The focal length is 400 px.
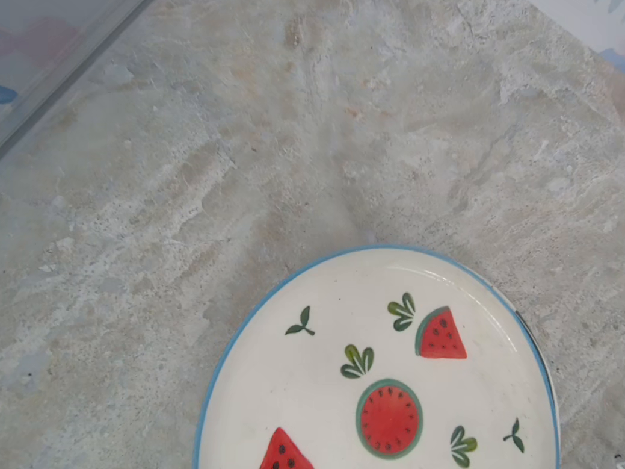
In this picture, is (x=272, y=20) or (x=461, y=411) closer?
(x=461, y=411)

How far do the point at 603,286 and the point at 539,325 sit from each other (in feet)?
0.229

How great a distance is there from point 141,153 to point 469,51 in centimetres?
26.7

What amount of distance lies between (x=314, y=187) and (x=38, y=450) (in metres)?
0.209

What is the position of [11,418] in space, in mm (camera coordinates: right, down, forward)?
(-156, 93, 241)

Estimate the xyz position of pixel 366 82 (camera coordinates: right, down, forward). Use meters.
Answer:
(0.045, -0.109, 0.322)

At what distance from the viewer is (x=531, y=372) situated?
0.771 feet

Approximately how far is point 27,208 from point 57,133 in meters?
0.047

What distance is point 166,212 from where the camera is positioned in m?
0.280

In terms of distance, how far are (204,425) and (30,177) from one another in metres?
0.183

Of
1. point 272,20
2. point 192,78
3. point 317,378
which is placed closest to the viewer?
point 317,378

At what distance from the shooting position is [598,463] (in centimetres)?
24.9

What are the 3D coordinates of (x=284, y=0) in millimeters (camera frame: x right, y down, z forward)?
(-17, -166, 336)

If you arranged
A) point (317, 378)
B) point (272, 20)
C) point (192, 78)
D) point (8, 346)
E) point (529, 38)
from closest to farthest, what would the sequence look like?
point (317, 378)
point (8, 346)
point (192, 78)
point (272, 20)
point (529, 38)

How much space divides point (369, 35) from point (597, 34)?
229 millimetres

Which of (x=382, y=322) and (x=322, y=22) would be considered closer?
(x=382, y=322)

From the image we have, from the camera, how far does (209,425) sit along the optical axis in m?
0.196

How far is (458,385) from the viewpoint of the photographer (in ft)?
0.771

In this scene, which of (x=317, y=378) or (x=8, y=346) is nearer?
(x=317, y=378)

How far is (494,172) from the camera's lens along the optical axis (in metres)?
0.309

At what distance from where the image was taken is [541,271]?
28.8 cm

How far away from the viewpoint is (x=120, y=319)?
0.259 metres

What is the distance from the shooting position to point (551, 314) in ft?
0.913
